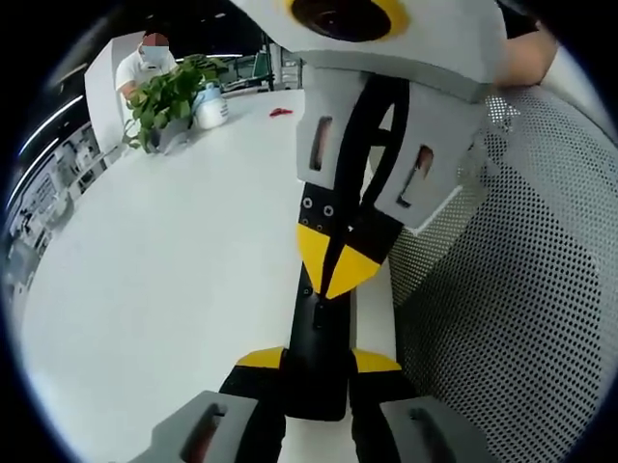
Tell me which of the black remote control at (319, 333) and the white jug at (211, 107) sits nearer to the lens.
The black remote control.

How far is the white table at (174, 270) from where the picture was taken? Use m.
0.182 metres.

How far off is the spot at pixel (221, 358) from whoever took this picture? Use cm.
13.1 centimetres.

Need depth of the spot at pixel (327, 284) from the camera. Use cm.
14.6 centimetres.

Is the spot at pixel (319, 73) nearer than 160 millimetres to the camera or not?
Yes.

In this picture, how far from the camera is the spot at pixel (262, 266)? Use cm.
18.9 centimetres.

